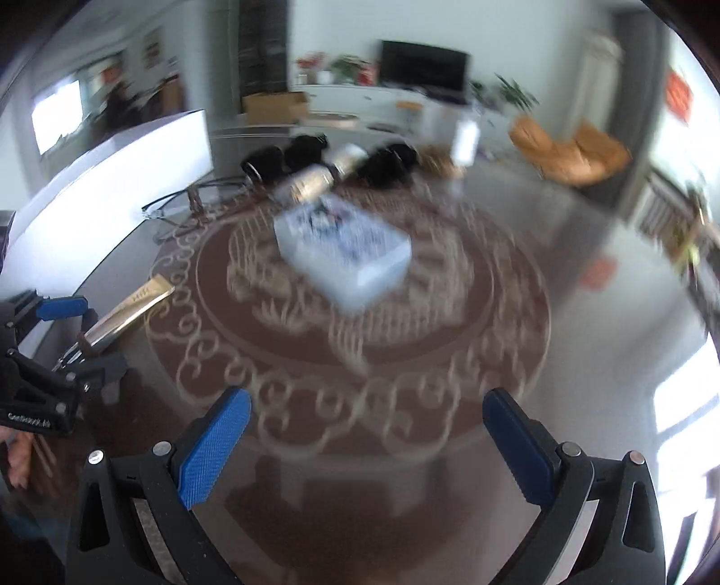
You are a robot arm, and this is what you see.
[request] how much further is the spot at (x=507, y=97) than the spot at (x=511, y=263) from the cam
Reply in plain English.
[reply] 149.5 cm.
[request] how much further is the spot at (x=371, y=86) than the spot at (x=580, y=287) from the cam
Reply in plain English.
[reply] 183.6 cm.
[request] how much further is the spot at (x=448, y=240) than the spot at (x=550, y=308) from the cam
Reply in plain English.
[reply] 4.4 cm.
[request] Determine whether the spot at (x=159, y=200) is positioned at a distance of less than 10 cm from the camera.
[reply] no
